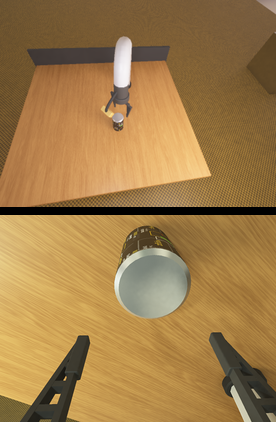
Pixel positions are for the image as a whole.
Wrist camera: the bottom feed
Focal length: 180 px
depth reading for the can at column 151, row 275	14.7 cm
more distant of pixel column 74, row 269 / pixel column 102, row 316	Pixel column 102, row 316
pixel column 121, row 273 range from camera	14.6 cm
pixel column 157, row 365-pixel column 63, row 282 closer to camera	Pixel column 63, row 282
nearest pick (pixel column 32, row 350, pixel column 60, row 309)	Pixel column 60, row 309
